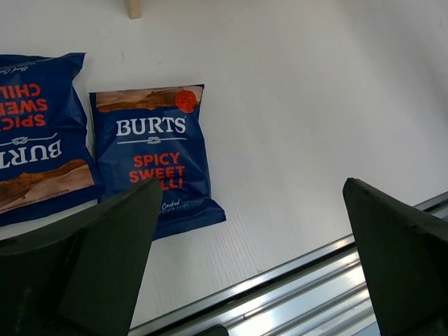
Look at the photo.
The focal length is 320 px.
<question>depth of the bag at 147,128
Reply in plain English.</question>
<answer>Close to 0.355 metres.</answer>
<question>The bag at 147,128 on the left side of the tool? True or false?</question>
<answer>True.</answer>
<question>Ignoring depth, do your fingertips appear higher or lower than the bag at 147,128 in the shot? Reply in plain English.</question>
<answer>The fingertips are lower in the shot.</answer>
